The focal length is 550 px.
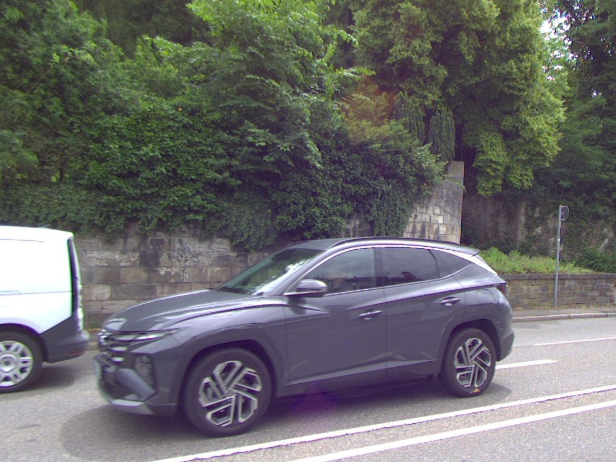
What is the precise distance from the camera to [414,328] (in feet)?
17.8

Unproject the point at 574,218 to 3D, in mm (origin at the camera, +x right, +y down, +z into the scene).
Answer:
(11934, -550, 23831)

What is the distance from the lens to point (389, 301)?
17.3ft

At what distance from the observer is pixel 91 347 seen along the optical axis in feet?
22.5

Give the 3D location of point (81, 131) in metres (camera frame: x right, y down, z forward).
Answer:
(-4.10, -1.73, 10.68)

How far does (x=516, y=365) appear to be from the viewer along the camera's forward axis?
610 cm

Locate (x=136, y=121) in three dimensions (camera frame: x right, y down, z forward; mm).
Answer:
(-3202, -1975, 10961)

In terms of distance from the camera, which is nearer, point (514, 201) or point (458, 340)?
point (458, 340)

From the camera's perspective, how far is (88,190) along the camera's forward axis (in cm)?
1078

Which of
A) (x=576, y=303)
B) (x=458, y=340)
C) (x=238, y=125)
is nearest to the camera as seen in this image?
(x=458, y=340)

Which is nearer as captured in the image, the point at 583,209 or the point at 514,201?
the point at 583,209

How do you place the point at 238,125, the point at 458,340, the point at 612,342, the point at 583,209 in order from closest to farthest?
the point at 458,340, the point at 612,342, the point at 238,125, the point at 583,209

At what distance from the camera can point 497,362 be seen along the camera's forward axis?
19.5 feet

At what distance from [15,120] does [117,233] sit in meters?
2.48

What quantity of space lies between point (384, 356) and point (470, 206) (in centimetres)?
2378

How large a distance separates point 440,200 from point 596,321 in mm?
4966

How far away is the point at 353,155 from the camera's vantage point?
1273cm

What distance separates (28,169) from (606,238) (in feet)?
72.6

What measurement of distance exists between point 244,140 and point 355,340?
7287mm

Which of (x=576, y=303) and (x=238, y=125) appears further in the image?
(x=576, y=303)

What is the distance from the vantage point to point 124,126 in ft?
35.5

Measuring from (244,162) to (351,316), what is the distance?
7509 millimetres

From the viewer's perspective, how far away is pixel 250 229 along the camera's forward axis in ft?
39.6
